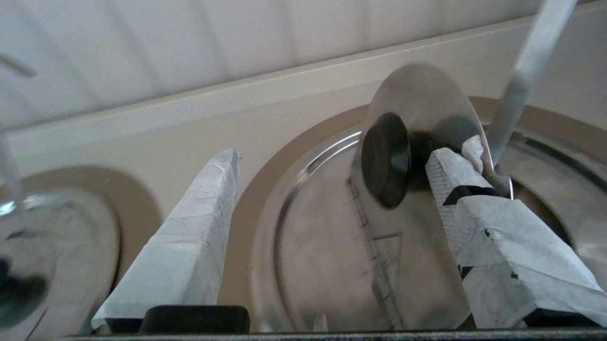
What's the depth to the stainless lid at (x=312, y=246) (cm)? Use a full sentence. The range from the camera to the stainless lid at (x=312, y=246) is 20.5 cm.
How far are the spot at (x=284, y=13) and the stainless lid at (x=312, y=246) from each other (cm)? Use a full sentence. Measured point to point, the spot at (x=284, y=13) and the stainless lid at (x=312, y=246) are 23.5 cm apart.
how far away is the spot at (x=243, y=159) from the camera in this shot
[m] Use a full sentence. The spot at (x=243, y=159) has a depth from the camera of 0.274 m.
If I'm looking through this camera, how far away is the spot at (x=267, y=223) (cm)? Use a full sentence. The estimated depth of the spot at (x=267, y=223) from the camera is 21.6 cm.
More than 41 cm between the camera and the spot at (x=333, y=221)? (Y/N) N
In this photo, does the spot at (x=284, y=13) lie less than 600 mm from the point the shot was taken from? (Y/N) Y
